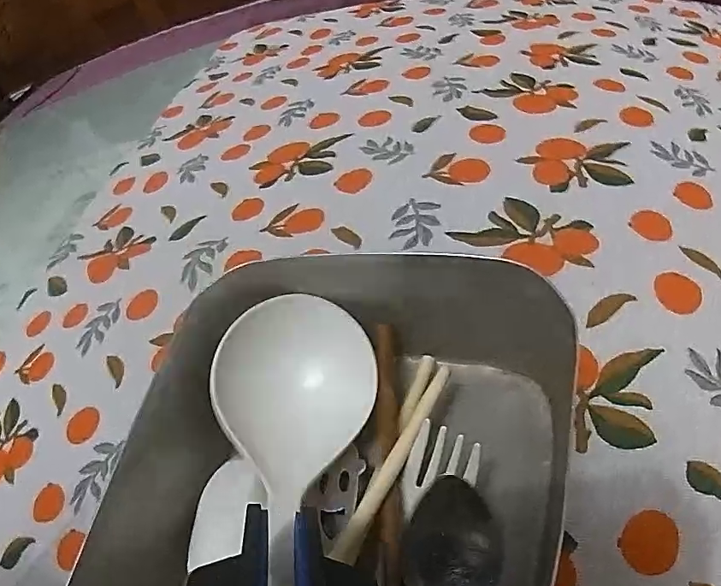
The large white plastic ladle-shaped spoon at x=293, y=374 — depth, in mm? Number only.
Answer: 174
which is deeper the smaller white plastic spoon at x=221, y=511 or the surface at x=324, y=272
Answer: surface at x=324, y=272
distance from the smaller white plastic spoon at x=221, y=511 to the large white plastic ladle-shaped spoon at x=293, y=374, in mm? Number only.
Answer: 51
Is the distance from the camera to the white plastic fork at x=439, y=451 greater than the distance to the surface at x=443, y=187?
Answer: nope
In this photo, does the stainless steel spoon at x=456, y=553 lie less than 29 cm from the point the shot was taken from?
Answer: yep
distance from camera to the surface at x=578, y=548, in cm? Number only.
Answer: 13.9
